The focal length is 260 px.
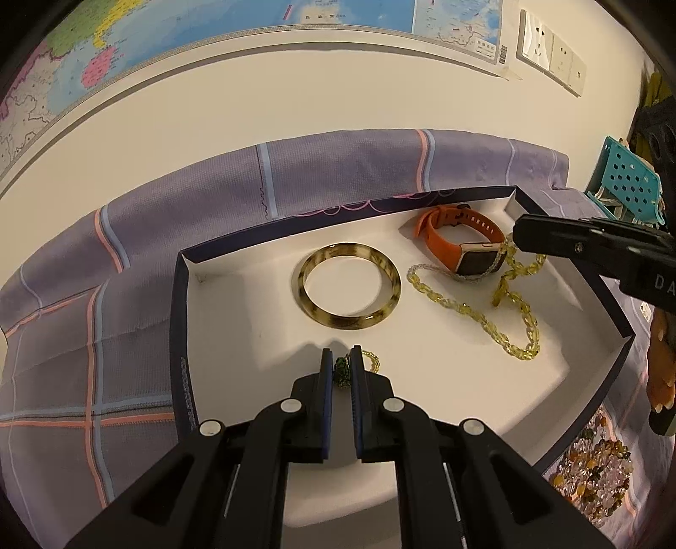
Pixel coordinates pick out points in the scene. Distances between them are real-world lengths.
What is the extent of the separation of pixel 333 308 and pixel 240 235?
0.241 feet

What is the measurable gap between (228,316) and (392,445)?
0.119m

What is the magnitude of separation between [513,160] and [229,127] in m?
0.373

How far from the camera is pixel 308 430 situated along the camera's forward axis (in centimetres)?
7.2

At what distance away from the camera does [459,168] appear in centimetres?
26.6

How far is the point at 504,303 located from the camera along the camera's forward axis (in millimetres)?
153

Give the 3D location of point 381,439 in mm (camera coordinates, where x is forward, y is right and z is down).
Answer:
(68, 13, 44)

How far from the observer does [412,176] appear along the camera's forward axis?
257 mm

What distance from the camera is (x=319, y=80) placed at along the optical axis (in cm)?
17.2

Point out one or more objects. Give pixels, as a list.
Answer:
- small green-beaded ring (340,372)

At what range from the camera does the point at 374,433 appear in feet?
0.230

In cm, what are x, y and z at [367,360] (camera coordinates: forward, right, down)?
(13.3, 1.5, 3.6)

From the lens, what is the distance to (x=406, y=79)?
189 millimetres

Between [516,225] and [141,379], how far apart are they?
0.234 meters

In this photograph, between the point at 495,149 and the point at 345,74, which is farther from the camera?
the point at 495,149

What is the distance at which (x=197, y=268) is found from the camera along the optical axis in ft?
0.494

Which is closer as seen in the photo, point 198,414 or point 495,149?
point 198,414

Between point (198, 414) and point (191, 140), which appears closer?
point (198, 414)
